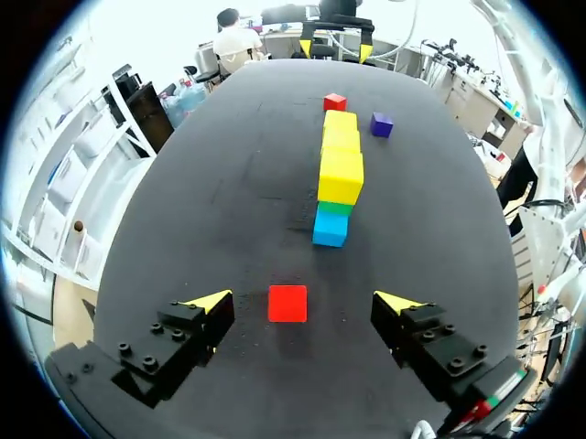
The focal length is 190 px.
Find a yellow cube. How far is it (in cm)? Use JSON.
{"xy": [341, 168], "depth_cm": 12.9}
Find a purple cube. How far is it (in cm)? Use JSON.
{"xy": [381, 123], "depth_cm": 26.2}
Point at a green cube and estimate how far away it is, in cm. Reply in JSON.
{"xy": [334, 208], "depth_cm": 16.1}
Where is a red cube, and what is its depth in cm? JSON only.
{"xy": [287, 299], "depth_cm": 14.8}
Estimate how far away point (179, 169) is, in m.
0.259
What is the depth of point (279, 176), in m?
0.243
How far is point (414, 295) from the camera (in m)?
0.170
